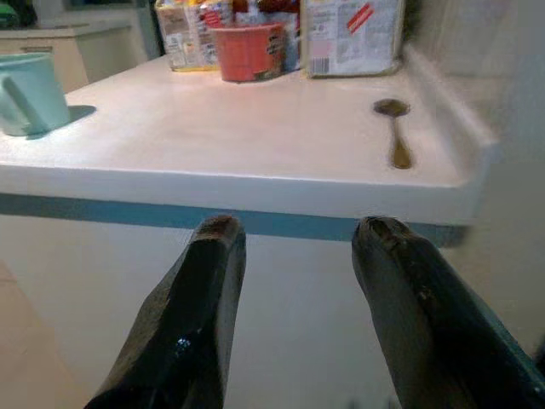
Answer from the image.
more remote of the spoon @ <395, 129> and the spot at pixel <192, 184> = The spoon @ <395, 129>
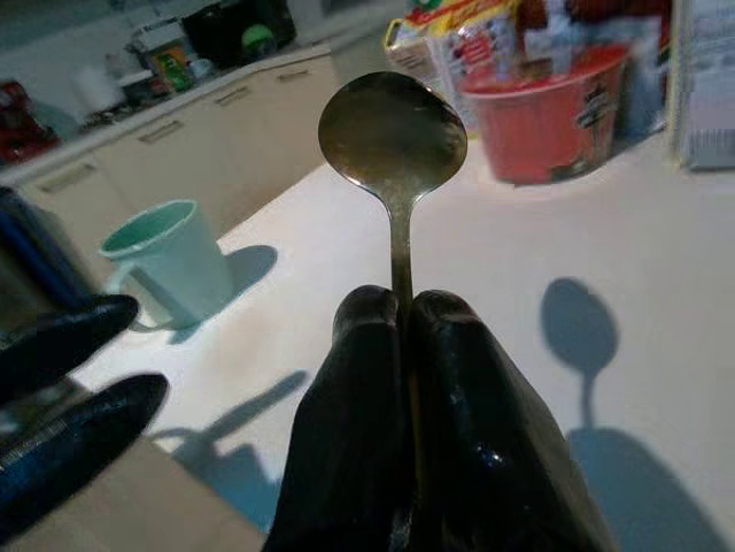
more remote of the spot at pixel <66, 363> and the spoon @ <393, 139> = The spot at pixel <66, 363>
